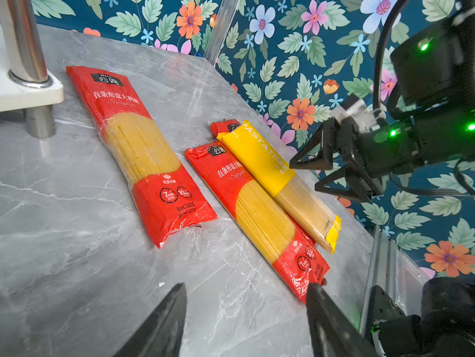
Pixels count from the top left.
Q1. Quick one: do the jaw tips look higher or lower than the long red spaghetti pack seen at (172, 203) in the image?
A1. Lower

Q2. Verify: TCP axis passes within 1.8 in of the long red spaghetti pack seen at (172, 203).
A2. No

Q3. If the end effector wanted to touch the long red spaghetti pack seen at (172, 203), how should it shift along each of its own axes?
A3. 3.5 in to the left, 1.6 in down, 5.4 in forward

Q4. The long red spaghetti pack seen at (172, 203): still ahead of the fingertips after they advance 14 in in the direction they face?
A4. No

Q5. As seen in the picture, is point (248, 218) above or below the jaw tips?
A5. Above

